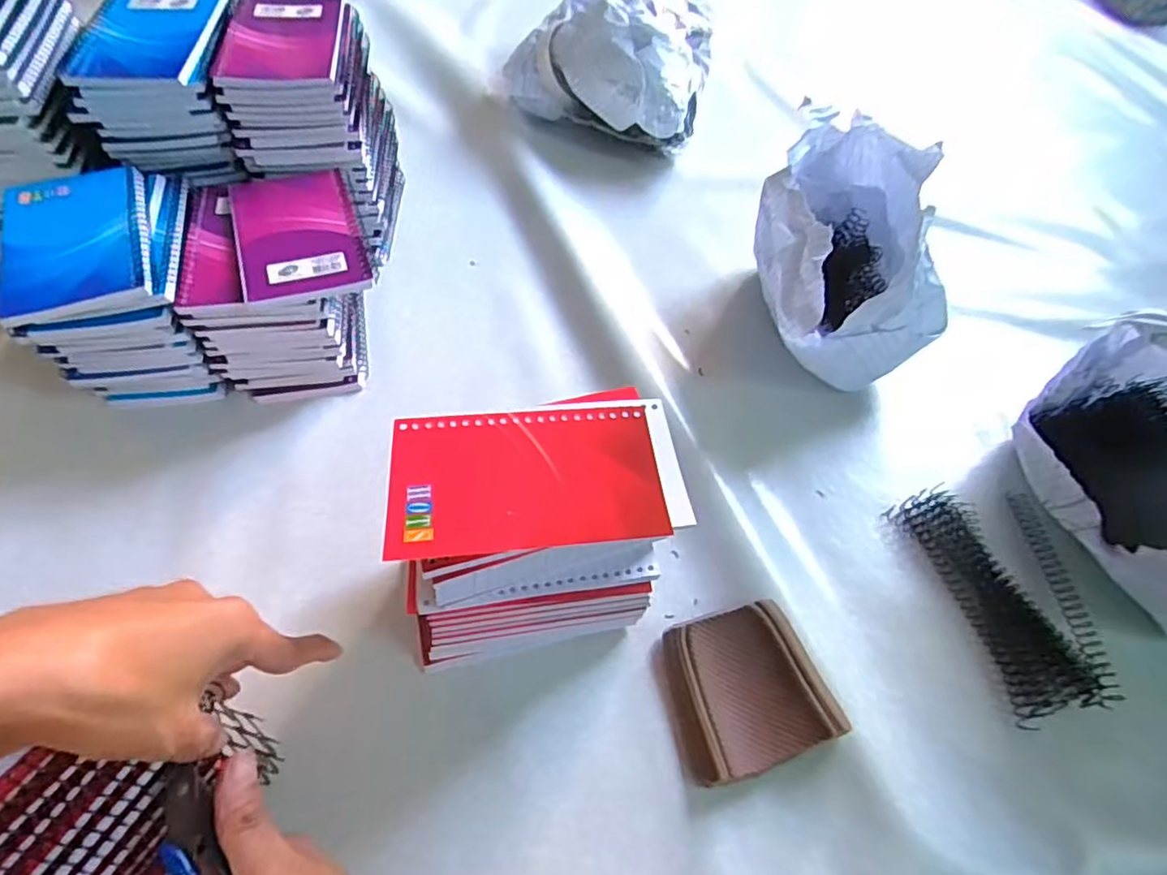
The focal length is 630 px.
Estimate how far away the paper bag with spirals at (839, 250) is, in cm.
52.3
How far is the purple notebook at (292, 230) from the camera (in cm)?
45.5
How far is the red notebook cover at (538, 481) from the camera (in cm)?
30.9
